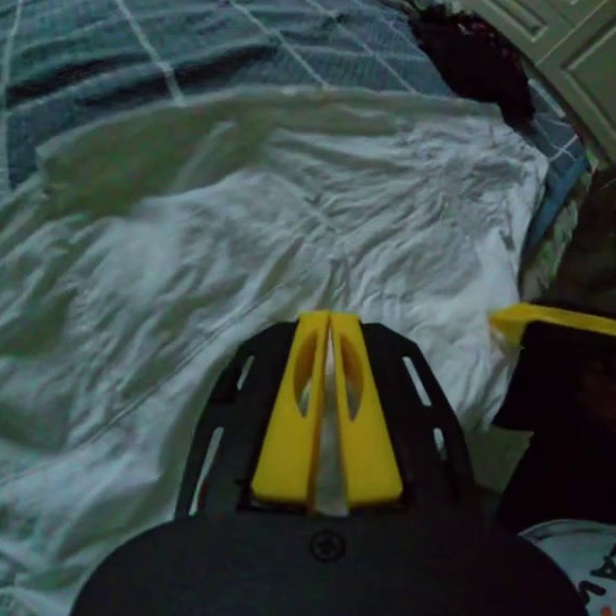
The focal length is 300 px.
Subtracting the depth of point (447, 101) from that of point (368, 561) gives -0.441 m.
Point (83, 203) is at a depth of 0.188 m.
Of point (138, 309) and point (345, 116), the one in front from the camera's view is point (138, 309).
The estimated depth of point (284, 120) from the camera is 0.293 m.
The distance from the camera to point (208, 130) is 0.246 m.
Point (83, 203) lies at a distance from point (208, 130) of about 0.129 m.
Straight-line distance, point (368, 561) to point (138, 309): 0.198 m.
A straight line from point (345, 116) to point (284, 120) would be 0.090 m long.
